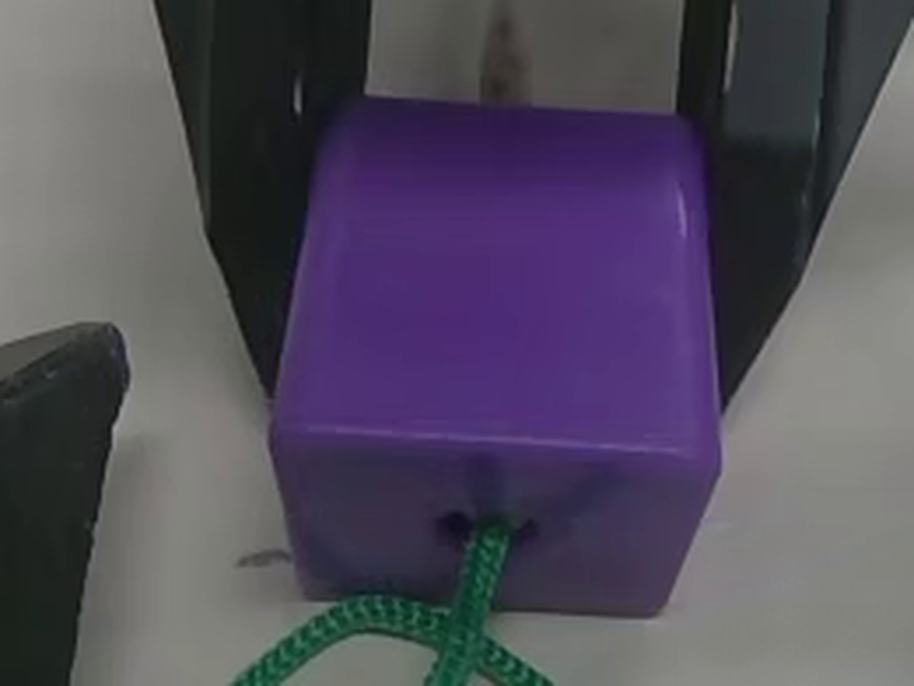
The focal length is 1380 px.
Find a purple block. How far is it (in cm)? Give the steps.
Pixel: (495, 351)
Edge pixels: (285, 346), (712, 369)
Size in the image = √((712 − 285)² + (369 − 346)²) = 428 px
Actual size ≈ 2.9 cm
Depth = focal length × actual size ÷ size in the image = 1380 × 2.9 ÷ 428 = 9.4 cm
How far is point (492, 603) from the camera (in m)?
0.106
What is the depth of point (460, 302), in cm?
9.3
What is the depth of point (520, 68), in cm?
14.0
